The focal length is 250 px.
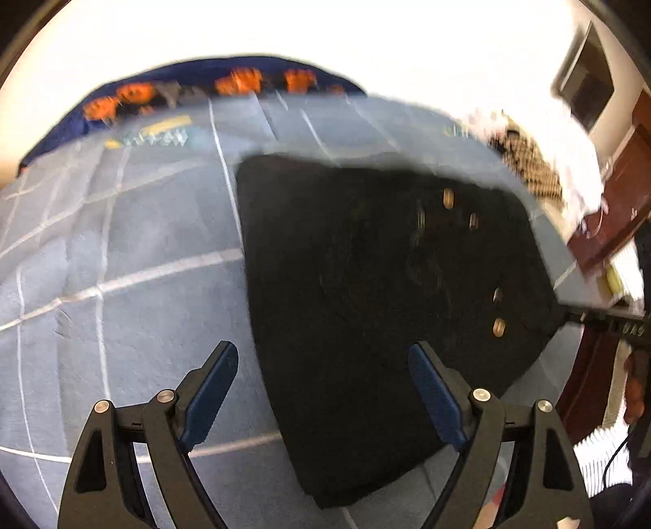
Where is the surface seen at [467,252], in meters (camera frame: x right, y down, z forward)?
(0.138, -0.023, 0.213)

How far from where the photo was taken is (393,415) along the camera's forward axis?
0.410 feet

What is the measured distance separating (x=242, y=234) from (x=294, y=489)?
18.1 centimetres

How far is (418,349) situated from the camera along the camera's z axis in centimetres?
10.0

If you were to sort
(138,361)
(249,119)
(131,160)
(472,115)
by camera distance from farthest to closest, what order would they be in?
(472,115), (249,119), (131,160), (138,361)

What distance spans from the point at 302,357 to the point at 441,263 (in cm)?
14.1

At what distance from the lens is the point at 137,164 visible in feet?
0.693

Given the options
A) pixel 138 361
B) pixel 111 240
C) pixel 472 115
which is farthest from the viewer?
pixel 472 115

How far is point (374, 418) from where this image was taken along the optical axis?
12.4 cm

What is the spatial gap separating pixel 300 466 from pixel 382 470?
0.046 metres

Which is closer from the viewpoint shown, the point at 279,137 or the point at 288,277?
the point at 288,277

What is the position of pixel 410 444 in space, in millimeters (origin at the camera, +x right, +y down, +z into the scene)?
(51, 98, 117)

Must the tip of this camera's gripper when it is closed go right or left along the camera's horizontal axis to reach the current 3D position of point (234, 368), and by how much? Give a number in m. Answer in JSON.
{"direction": "left", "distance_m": 0.041}

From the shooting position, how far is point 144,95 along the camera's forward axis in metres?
0.235

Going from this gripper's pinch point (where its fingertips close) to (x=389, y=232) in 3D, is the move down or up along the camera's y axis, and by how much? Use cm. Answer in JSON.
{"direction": "up", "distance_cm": 7.2}

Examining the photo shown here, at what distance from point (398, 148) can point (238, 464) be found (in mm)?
392

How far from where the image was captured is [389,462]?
11.0cm

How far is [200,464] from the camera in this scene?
0.337 ft

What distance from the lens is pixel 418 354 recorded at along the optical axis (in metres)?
0.098

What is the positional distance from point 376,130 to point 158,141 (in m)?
0.316

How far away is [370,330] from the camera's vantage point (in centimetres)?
15.0

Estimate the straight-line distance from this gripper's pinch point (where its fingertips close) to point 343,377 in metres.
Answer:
0.026

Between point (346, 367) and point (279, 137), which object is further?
point (279, 137)

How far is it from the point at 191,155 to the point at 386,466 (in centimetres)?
32.7

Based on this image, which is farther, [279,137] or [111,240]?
[279,137]

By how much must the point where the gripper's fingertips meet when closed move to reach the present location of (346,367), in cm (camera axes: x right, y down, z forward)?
(1.3, 1.8, 0.8)

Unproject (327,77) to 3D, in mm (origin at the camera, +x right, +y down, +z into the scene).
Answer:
(8, -379, 369)
